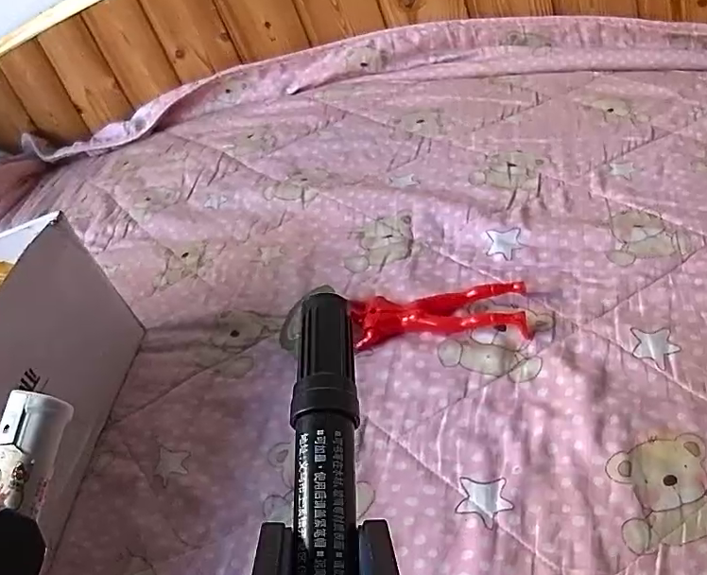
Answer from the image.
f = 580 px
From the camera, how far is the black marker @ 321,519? It's 11.2 cm away.
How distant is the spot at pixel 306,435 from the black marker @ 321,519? Approximately 2.1 cm.
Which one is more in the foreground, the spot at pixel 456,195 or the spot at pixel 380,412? The spot at pixel 380,412 is nearer the lens.
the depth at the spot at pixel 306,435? It's 12.7 cm away.
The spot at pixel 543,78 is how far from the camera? 55.4 cm from the camera.
